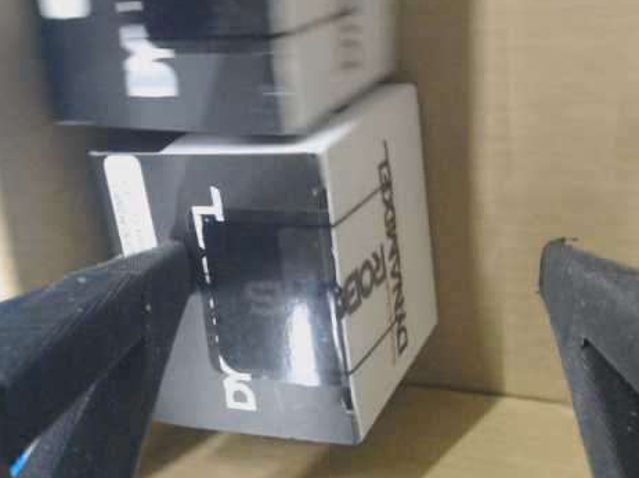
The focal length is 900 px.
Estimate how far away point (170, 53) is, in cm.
15.2
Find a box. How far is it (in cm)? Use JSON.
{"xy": [195, 18], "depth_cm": 14.9}
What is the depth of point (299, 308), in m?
0.16
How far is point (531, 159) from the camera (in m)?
0.18
